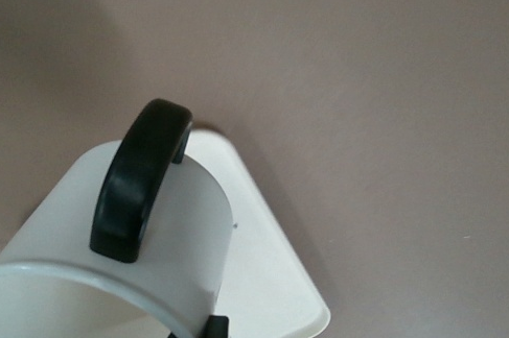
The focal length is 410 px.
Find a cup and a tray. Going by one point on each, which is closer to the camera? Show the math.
Cup: pixel (138, 248), depth ≈ 12.7 cm
Tray: pixel (279, 280), depth ≈ 45.1 cm
Comparison: 12.7 < 45.1
Closer: cup
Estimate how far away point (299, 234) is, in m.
0.426
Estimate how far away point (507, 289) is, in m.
0.515
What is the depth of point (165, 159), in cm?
12.7
